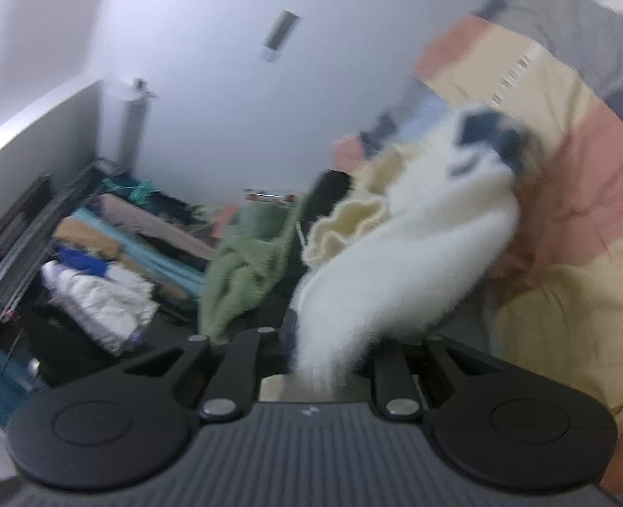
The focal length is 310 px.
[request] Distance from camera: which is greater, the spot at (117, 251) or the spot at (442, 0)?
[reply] The spot at (117, 251) is further away.
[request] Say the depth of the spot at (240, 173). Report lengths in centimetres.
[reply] The spot at (240, 173) sits about 228.2 cm away.
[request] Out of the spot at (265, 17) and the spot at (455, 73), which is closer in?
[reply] Closer: the spot at (455, 73)
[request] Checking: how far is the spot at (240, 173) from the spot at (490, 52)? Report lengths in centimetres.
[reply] Somewhere around 204.1 cm.
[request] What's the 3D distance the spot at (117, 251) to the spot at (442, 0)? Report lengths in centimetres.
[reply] Estimated: 239.2 cm.
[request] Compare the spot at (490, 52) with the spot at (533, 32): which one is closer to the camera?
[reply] The spot at (533, 32) sits closer.
